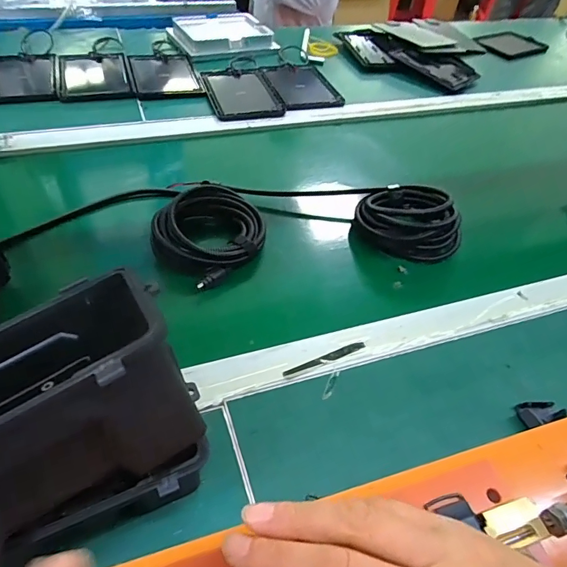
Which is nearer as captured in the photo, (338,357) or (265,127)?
(338,357)

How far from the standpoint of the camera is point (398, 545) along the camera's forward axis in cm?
17.7

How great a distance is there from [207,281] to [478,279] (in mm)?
701

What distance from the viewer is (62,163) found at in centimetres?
64.0

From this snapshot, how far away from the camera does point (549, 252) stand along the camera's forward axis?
807 millimetres

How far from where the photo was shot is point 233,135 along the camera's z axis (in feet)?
2.213

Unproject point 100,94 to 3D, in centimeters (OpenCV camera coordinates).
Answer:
(-30.1, -31.1, 68.5)

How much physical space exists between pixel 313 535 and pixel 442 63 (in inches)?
37.43

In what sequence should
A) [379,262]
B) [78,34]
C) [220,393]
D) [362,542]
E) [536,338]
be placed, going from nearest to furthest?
[362,542] → [220,393] → [536,338] → [379,262] → [78,34]

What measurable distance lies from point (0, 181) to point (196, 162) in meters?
0.290

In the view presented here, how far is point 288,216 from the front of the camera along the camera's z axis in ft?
1.837

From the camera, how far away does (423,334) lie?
443 mm

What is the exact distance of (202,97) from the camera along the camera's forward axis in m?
0.713

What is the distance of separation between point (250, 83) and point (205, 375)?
56.7cm

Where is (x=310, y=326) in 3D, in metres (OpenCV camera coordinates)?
(0.031, 0.051, 0.505)

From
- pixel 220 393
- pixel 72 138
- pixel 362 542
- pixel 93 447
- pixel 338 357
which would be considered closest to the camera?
pixel 362 542

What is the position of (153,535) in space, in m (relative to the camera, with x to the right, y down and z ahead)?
(-0.092, 0.179, 0.295)

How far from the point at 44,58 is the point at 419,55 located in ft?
2.401

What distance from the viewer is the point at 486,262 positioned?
0.912 m

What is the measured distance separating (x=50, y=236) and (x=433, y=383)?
26.64 inches

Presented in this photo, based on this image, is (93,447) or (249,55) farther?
(249,55)

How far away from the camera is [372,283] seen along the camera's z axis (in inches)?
21.28

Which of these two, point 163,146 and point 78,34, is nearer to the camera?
point 163,146
